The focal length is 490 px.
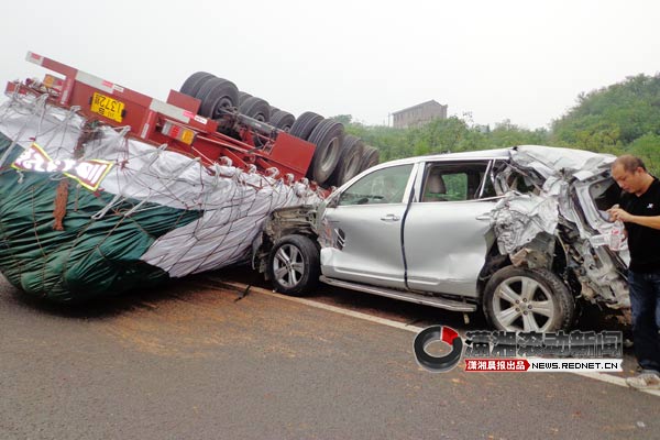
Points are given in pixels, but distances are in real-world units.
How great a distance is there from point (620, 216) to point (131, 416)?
334 cm

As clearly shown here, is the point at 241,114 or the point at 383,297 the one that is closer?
the point at 383,297

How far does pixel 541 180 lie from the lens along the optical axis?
4.27m

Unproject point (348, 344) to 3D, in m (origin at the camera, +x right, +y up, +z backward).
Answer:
(0.15, -1.05, -4.12)

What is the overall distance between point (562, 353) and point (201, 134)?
435 centimetres

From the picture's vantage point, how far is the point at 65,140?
5164mm

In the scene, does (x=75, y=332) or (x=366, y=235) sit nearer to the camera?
(x=75, y=332)

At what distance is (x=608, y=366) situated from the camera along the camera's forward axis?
3723mm

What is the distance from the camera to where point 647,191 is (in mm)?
3254

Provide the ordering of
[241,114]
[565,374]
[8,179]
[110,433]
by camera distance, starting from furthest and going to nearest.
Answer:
[241,114] > [8,179] > [565,374] > [110,433]

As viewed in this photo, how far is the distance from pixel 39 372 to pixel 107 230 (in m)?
1.50

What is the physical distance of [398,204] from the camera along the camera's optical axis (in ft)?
16.1

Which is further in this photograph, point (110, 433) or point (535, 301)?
point (535, 301)

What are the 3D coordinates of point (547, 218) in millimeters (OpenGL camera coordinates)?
(1754, 13, -3959)

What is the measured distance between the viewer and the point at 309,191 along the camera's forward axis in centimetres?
670

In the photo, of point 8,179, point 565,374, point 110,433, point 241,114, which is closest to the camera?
point 110,433

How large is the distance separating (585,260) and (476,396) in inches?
58.9

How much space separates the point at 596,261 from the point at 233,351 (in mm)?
2952

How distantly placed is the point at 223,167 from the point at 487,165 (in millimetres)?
2692

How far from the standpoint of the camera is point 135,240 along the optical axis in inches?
183

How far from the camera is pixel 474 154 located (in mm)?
4660

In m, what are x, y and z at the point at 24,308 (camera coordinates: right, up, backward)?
(-2.98, -0.87, -4.79)

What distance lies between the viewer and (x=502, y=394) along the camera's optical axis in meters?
3.28
